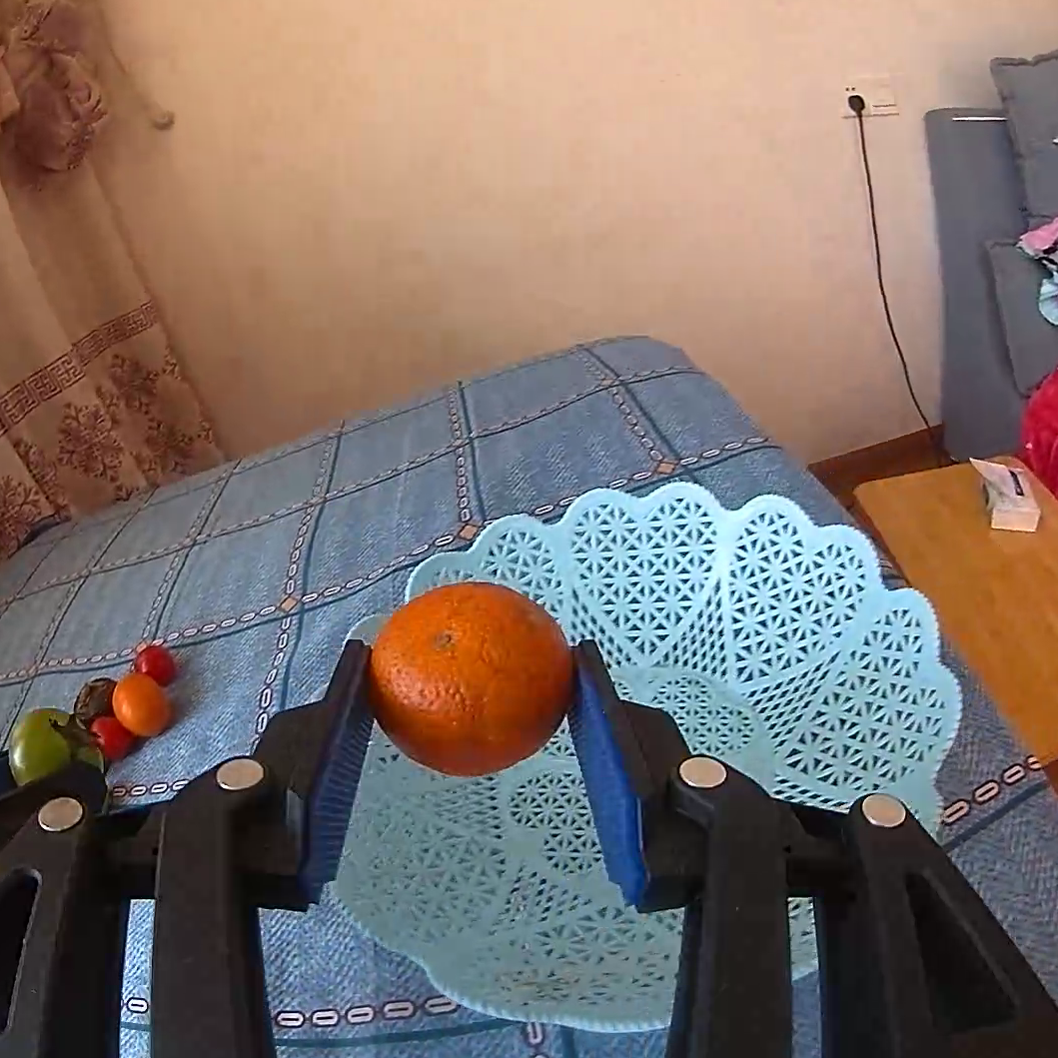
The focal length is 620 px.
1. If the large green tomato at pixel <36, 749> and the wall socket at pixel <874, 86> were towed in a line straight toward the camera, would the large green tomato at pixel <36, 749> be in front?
Yes.
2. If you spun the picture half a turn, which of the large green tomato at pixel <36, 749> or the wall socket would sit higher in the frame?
The large green tomato.
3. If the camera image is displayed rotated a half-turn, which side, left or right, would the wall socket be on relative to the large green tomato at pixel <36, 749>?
Left.
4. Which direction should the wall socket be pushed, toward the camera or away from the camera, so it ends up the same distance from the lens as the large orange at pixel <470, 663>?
Toward the camera.
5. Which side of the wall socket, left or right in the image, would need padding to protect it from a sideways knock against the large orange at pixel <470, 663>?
Left.
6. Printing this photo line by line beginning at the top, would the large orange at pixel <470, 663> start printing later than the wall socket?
Yes.
